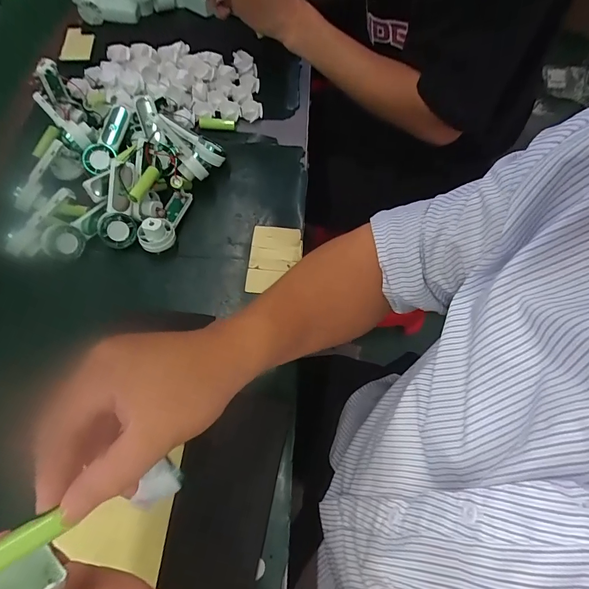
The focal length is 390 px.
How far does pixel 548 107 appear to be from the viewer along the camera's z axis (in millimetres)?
1965

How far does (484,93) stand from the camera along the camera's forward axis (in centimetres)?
56.0

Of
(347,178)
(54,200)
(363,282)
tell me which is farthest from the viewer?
(347,178)

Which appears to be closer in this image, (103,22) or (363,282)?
(363,282)

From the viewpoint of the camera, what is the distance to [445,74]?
523 millimetres

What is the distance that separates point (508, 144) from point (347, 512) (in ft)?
2.19

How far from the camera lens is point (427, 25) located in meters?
0.47

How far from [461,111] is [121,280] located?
536 mm

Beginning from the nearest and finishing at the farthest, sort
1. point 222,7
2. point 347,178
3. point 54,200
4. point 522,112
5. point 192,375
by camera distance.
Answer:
point 192,375
point 54,200
point 222,7
point 522,112
point 347,178

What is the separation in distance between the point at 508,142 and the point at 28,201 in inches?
29.52

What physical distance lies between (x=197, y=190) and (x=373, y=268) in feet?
0.85

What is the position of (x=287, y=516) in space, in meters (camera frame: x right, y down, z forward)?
(-0.006, 0.190, 0.331)

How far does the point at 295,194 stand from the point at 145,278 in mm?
213

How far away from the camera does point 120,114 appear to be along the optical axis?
0.47m

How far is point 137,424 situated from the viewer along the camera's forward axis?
214 mm

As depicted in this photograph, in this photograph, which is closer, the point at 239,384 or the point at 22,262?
the point at 239,384

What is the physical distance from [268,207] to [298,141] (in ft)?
0.41

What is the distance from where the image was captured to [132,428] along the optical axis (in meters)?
0.21

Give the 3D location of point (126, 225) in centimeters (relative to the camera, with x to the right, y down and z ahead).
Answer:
(-18.7, -7.6, 43.2)

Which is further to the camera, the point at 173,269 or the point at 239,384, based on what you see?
the point at 173,269

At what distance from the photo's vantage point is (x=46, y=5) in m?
0.71

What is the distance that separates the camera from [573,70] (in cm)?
201.0

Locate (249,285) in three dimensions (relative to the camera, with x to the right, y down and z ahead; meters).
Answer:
(-0.051, -0.010, 0.431)
